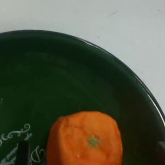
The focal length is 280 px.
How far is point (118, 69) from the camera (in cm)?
23.9
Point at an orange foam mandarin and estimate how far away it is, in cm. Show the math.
Pixel: (85, 150)
Edge pixels: (46, 156), (122, 147)
Size in pixels = √((122 - 46)² + (156 - 147)²) = 77 px
Actual size ≈ 5.8 cm
Distance = focal length · actual size / size in pixels = 280 · 5.8 / 77 = 21.1 cm
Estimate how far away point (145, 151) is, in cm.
22.8
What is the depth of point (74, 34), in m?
0.281
